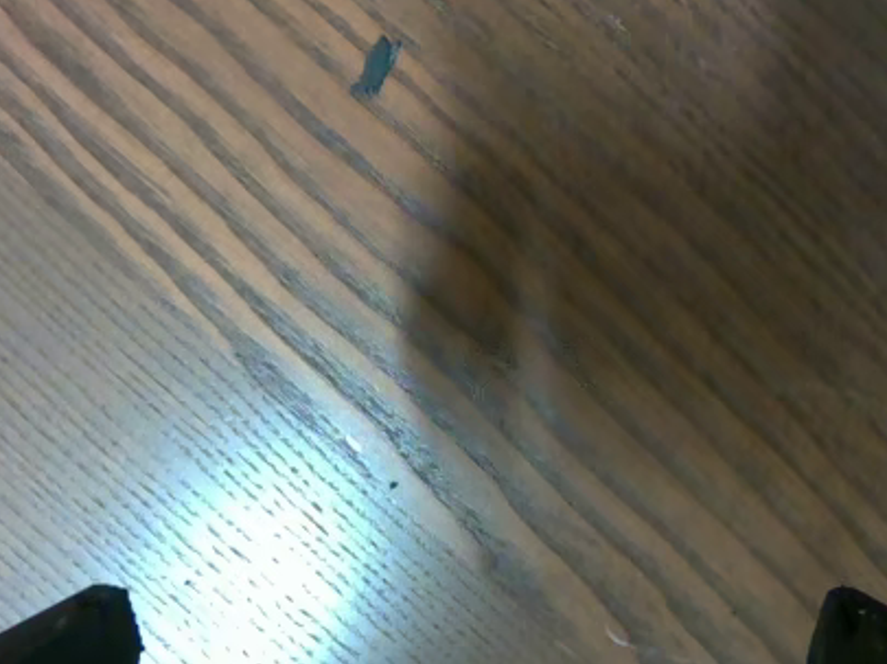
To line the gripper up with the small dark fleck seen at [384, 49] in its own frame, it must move 6.8 centimetres up.
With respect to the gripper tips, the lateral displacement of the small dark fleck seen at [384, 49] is 1.7 centimetres left.
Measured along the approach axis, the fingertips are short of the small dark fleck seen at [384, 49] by 10.9 centimetres.
